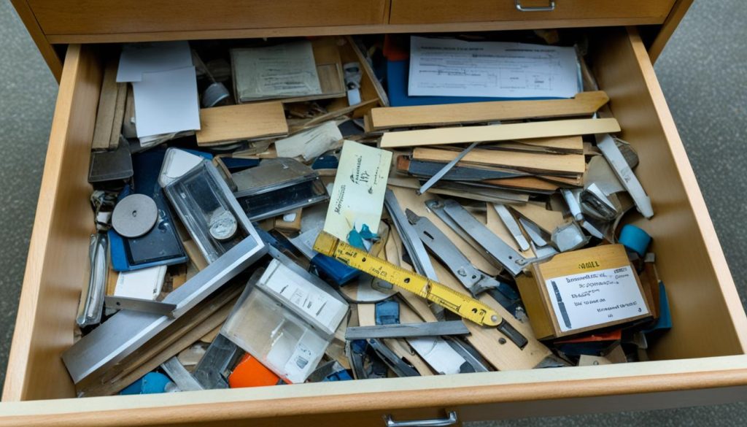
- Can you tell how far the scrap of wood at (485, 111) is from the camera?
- around 1040 mm
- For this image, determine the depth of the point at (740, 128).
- around 1311 mm
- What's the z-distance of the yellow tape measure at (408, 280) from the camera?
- around 965 mm
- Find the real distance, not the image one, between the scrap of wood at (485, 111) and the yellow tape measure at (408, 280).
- around 212 mm
